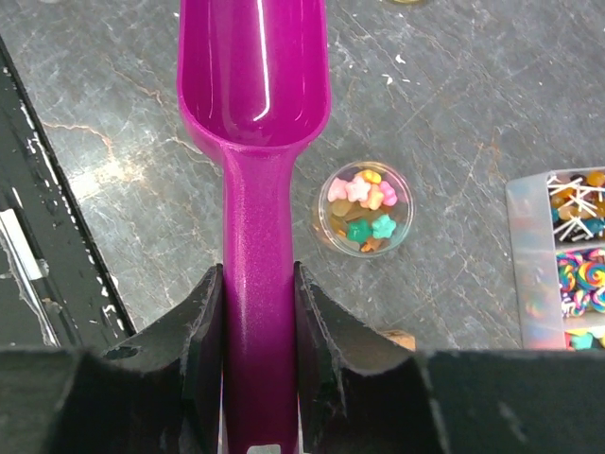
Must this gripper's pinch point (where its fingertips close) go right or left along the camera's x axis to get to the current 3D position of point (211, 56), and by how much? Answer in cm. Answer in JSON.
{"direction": "left", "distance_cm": 2.3}

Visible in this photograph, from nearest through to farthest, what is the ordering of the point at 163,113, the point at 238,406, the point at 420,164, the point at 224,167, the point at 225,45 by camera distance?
the point at 238,406 < the point at 224,167 < the point at 225,45 < the point at 163,113 < the point at 420,164

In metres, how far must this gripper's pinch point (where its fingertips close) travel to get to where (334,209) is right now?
0.240

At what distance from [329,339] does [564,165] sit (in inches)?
18.44

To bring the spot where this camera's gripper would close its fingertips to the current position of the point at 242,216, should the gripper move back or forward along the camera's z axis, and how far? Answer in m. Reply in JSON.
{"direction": "back", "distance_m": 0.018}

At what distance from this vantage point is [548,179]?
40.2 cm

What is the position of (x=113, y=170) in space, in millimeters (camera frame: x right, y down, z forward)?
(-180, -54, 374)

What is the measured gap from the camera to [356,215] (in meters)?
0.387

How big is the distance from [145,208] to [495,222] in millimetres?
354

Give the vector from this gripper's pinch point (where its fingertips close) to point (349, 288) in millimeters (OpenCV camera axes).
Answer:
(61, 43, 261)

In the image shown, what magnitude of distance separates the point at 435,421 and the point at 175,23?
17.18 inches

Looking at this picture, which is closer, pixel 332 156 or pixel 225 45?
pixel 225 45

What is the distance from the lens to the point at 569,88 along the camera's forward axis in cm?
46.0

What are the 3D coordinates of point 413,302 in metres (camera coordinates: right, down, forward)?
(0.110, 0.075, 0.421)

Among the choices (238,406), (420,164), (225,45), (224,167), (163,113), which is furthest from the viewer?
(420,164)

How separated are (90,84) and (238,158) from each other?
319mm

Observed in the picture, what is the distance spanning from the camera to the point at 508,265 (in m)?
0.441

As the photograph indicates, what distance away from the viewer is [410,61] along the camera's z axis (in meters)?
0.430

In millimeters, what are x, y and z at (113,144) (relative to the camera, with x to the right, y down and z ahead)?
(-180, -79, 375)

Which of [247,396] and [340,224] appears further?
[340,224]

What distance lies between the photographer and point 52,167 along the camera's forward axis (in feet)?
1.191

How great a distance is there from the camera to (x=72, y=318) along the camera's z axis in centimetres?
36.1

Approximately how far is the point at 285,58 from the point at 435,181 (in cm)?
29.4

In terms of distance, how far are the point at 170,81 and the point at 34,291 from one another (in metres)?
0.236

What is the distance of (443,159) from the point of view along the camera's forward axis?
43.2cm

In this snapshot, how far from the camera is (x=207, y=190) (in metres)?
0.389

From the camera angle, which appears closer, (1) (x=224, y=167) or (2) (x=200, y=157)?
(1) (x=224, y=167)
